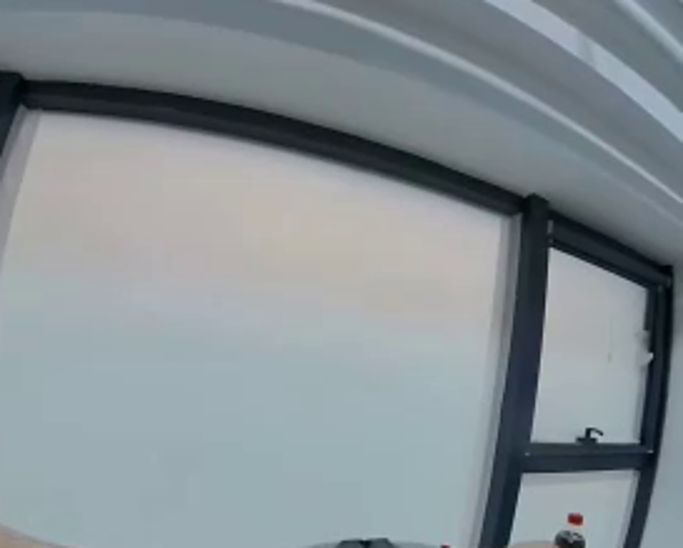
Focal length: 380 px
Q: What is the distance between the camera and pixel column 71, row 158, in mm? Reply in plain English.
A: The depth of pixel column 71, row 158 is 948 mm.
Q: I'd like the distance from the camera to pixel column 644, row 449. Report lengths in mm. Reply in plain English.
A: The camera depth at pixel column 644, row 449 is 1255 mm.
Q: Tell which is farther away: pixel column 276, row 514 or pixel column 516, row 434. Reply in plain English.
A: Between pixel column 276, row 514 and pixel column 516, row 434, the one lying at greater depth is pixel column 516, row 434.
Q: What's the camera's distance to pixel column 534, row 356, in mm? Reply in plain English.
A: The distance between the lens and pixel column 534, row 356 is 1140 mm.
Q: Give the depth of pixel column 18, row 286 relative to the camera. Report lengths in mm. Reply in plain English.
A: Pixel column 18, row 286 sits 845 mm from the camera.
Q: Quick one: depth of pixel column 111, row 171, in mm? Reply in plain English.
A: From the viewpoint of this photo, pixel column 111, row 171 is 972 mm away.
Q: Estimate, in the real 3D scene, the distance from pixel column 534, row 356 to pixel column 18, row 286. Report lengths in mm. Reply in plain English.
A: The estimated distance from pixel column 18, row 286 to pixel column 534, row 356 is 1542 mm.
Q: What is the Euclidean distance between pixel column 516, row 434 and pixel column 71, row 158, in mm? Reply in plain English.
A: Taking depth into account, pixel column 516, row 434 and pixel column 71, row 158 are 1564 mm apart.
